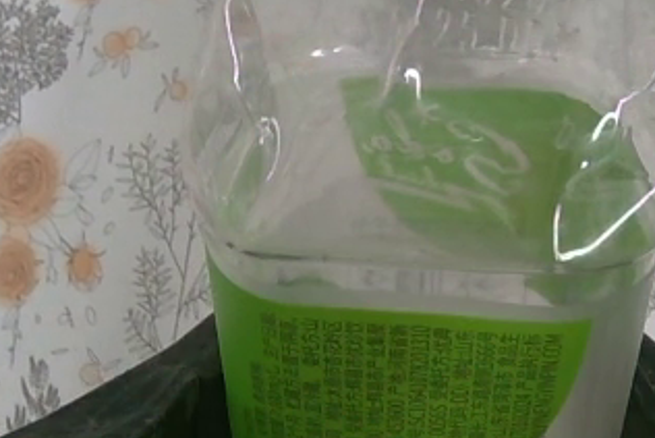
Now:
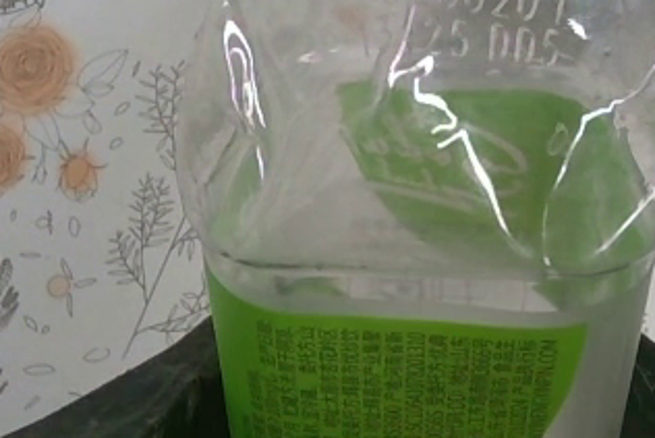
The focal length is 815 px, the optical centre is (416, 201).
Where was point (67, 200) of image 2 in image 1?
[79, 292]
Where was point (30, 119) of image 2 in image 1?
[32, 227]
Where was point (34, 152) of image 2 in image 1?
[42, 256]
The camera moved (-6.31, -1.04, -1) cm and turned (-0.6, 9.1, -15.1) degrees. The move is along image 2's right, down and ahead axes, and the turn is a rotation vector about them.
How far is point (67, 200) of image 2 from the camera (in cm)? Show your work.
Match in image 1: (79, 292)
Lens distortion: small
Corrected for the turn = (79, 292) rotated by (0.6, -9.1, 15.1) degrees = (-96, 174)
Parallax in x = -96 - 67 = -163 px
Pixels from centre = -96 - 416 = -512 px
Depth = (focal length · move right - pixels from centre · move ahead) / parallax = (815 · (-6.31) - (-512) · (-1)) / (-163) = (-5142.65 - 512) / (-163) = -5654.65 / (-163) = 34.7 cm
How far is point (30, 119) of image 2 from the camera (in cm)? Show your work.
Match in image 1: (32, 227)
Lens distortion: small
Corrected for the turn = (32, 227) rotated by (0.6, -9.1, 15.1) degrees = (-131, 92)
Parallax in x = -131 - 30 = -161 px
Pixels from centre = -131 - 416 = -547 px
Depth = (focal length · move right - pixels from centre · move ahead) / parallax = (815 · (-6.31) - (-547) · (-1)) / (-161) = (-5142.65 - 547) / (-161) = -5689.65 / (-161) = 35.3 cm
